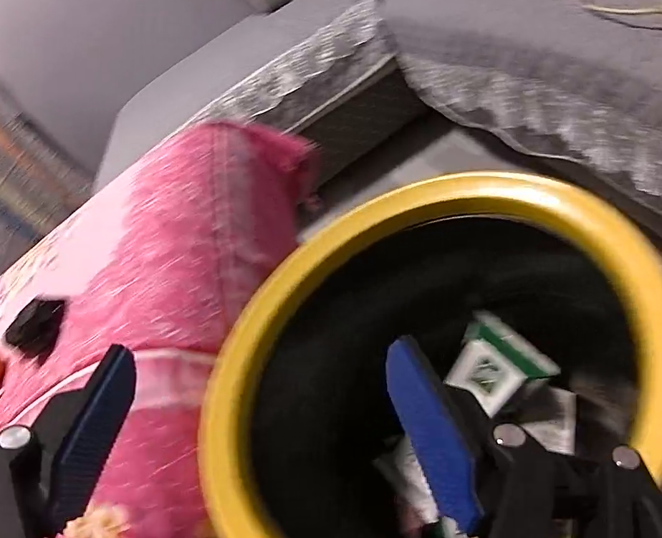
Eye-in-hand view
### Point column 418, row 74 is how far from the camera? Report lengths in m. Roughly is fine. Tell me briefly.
It's 0.99 m away.

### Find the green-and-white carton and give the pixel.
column 504, row 366

